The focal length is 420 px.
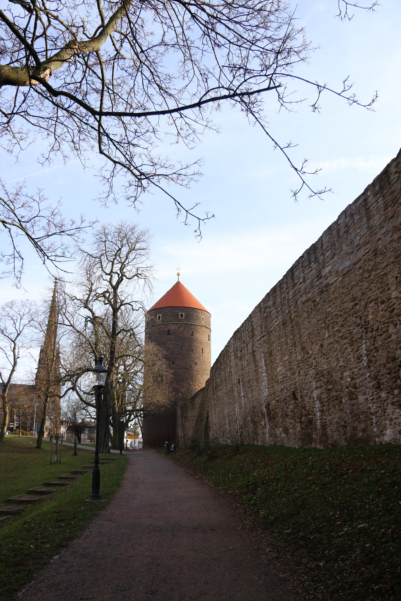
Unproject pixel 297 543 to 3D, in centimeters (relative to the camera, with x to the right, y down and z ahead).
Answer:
(105, 262, 450)

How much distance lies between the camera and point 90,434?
7752 cm

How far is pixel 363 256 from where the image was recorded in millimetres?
6965

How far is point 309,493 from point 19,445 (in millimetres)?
24756

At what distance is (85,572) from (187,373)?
33586 millimetres

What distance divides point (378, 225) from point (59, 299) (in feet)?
41.8

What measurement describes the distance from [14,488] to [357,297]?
35.3ft

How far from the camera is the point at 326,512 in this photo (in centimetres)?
478

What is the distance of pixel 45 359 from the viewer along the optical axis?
2384 centimetres

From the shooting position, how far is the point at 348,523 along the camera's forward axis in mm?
4261

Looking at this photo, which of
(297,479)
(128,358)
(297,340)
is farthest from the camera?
(128,358)

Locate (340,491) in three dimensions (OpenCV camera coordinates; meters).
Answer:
(1.72, 2.34, 5.11)

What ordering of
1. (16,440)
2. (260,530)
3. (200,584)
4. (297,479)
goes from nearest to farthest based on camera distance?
(200,584) < (260,530) < (297,479) < (16,440)

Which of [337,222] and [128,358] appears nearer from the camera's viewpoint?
[337,222]

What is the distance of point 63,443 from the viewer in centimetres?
3720

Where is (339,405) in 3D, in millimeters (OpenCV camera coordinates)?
(2545, 1924, 7636)

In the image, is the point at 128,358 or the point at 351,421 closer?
the point at 351,421

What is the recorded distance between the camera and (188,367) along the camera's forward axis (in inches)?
1488

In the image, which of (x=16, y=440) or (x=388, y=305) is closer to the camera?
(x=388, y=305)

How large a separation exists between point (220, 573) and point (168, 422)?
3498 centimetres

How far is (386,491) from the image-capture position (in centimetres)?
446

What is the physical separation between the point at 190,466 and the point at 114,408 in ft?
39.2

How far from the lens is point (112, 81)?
4.35 m
